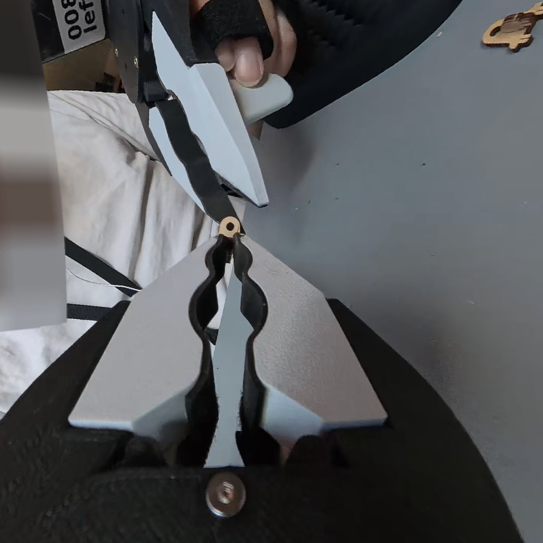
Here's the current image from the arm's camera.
**I'd like to know which is nearer the camera: pixel (x=286, y=212) or pixel (x=86, y=398).**
pixel (x=86, y=398)

**Where along the depth axis is pixel (x=106, y=362), counting from the camera?**
7.2 centimeters

**Which is closer to where the photo was taken from, pixel (x=31, y=492) or pixel (x=485, y=169)?**
pixel (x=31, y=492)

**Let me know the depth of pixel (x=155, y=46).**
15.5 centimeters

**How far does pixel (x=286, y=212) sit from pixel (x=335, y=194)?**
4.9 centimeters

**Estimate the distance between the camera and pixel (x=335, y=194).**
21.0 centimeters

